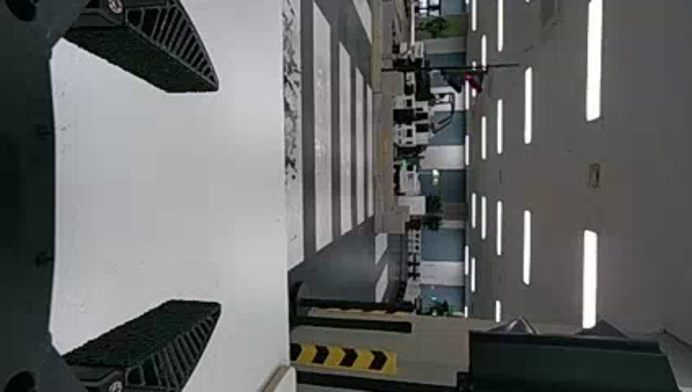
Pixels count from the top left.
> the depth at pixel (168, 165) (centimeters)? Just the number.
34.5
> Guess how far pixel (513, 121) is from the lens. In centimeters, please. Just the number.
709.9
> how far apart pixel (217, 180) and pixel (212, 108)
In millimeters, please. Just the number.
85
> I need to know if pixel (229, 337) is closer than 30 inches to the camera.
yes
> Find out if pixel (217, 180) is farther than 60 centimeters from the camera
no
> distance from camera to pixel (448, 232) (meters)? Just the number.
12.914
